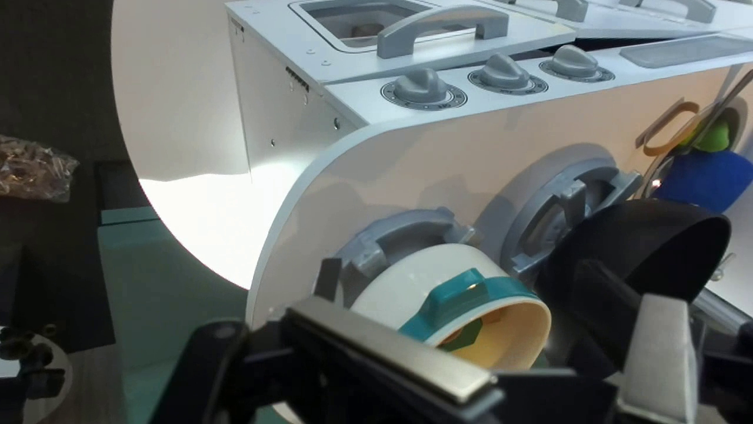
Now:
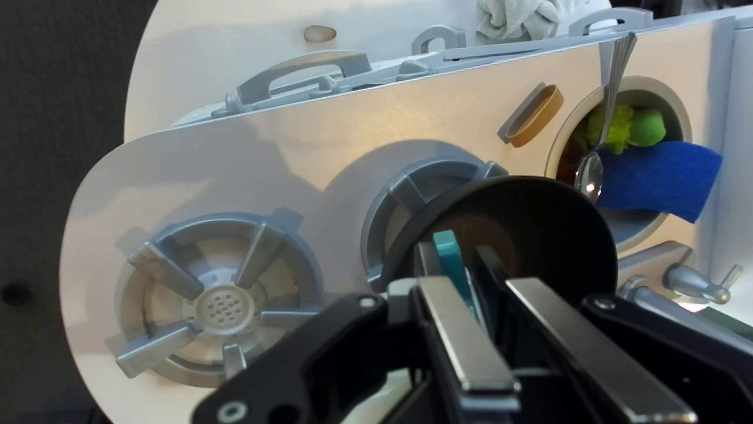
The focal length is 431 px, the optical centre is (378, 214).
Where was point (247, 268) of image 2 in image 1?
hidden
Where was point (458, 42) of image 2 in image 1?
[579, 14]
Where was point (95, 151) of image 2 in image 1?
out of view
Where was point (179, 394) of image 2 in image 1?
hidden
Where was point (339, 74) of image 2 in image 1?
[474, 32]
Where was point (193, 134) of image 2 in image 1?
[428, 131]
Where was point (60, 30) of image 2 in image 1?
out of view
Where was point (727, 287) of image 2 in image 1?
[722, 268]
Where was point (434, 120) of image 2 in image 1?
[603, 125]
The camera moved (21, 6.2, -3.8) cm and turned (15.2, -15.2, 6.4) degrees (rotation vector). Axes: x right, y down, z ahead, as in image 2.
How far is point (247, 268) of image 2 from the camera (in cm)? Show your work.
In image 1: hidden, so can't triangulate
Depth ≈ 28.7 cm
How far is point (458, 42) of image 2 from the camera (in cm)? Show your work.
In image 1: (579, 14)
Lens distortion: small
Without the rotation = (579, 14) rotated by (-15.2, 15.2, -6.4) degrees = (691, 92)
Disparity in x = 691 − 458 = 233 px
Pixels from centre = 691 − 378 = 313 px
Depth = (focal length × move right − pixels from centre × move ahead) ÷ disparity = (431 × 21 − 313 × (-3.8)) ÷ 233 = (9051 − (-1189.4)) ÷ 233 = 10240.4 ÷ 233 = 44.0 cm
